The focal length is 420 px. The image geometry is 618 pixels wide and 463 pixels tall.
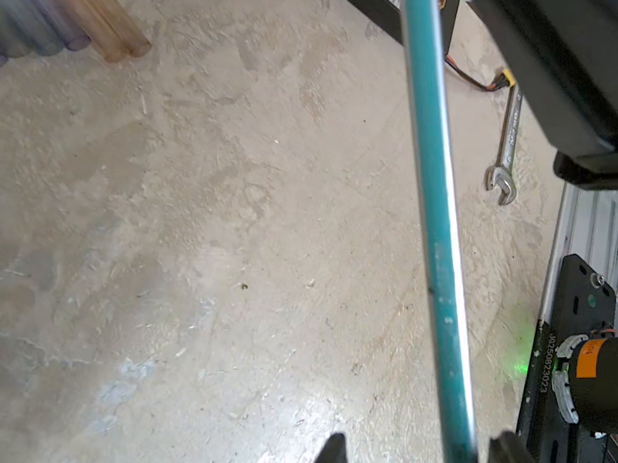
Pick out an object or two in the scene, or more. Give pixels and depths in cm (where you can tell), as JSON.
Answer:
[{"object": "teal pencil", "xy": [435, 236]}, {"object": "wrench", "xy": [504, 151], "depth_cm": 33.1}]

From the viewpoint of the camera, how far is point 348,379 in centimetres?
23.7

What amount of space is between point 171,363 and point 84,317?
0.037 m

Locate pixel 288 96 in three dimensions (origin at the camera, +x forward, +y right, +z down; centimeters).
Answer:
(26.4, -0.9, -7.6)

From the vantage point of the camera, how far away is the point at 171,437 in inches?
7.98

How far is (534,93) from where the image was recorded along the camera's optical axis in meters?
0.092

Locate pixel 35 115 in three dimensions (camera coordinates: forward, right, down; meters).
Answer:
(0.214, -0.109, -0.046)

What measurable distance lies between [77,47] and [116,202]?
7.0cm

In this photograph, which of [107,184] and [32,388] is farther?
[107,184]

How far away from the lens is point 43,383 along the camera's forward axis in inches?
7.60

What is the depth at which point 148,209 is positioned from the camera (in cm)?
22.1

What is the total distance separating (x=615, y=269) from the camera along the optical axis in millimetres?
361

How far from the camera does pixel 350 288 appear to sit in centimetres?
25.0

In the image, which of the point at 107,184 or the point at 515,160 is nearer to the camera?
the point at 107,184

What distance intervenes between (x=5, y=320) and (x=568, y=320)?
0.336m

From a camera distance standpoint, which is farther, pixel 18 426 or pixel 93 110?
pixel 93 110

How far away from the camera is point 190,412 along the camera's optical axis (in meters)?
0.207

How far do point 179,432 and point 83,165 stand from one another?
11.6 cm
